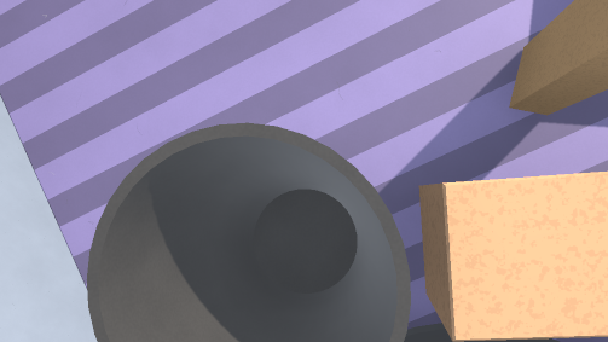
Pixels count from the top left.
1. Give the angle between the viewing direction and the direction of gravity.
10°
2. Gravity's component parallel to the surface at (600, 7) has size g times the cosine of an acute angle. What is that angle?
0°
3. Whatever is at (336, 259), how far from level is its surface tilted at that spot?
0°
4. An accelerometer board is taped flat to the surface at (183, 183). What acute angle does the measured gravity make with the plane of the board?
7°
